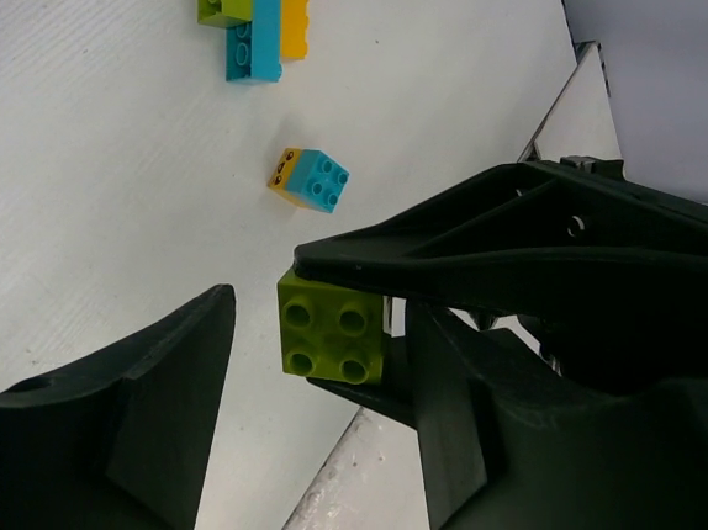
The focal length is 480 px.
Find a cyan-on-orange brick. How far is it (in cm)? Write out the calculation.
Pixel: (310, 178)
Endpoints: (279, 163), (341, 194)
Size in the image = √((341 - 279)² + (194 - 163)²) = 69 px
Physical size ≈ 4.9 cm
Depth = focal length × physical size / size in the image = 480 × 4.9 / 69 = 34.1 cm
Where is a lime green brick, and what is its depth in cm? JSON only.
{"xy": [331, 333], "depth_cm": 13.8}
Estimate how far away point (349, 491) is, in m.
0.455
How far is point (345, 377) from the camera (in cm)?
14.0
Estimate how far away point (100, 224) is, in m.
0.269
